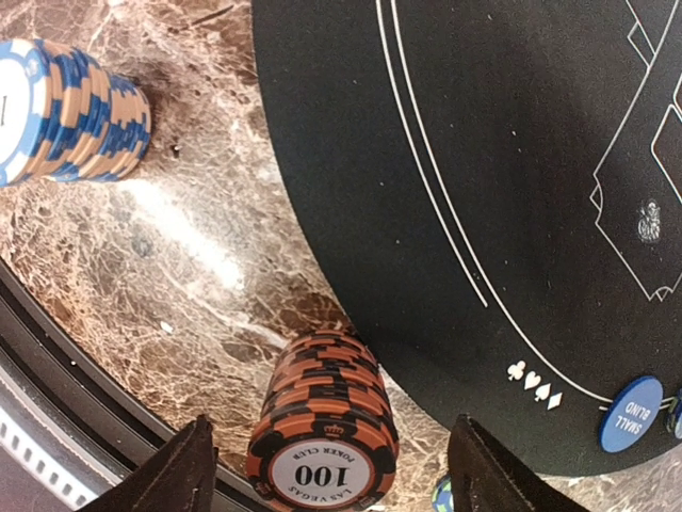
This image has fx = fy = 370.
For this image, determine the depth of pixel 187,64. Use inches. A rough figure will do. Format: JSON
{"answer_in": 4}

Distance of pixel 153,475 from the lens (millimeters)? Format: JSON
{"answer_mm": 62}

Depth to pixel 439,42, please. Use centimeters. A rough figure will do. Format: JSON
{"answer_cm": 11}

